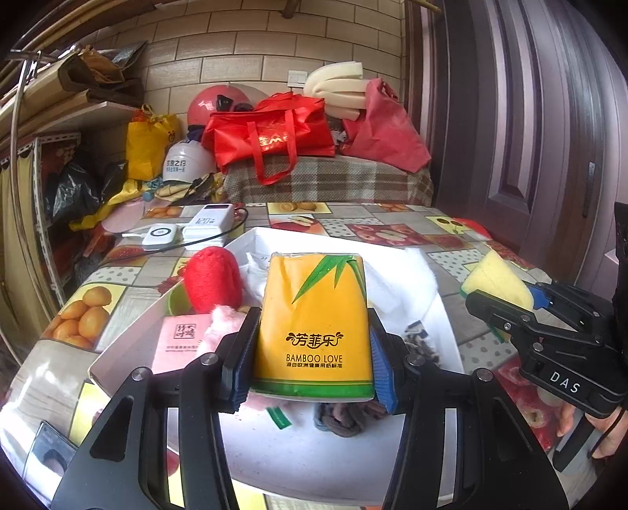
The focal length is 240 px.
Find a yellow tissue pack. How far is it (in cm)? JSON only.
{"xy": [313, 353], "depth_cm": 9.2}
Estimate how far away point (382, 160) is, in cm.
75.5
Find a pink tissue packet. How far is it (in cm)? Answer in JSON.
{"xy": [181, 333], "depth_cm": 16.6}
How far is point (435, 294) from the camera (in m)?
0.232
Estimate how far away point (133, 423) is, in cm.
4.2
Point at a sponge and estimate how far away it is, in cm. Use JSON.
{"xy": [491, 277], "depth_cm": 12.9}
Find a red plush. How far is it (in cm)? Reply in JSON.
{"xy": [212, 282], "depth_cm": 19.4}
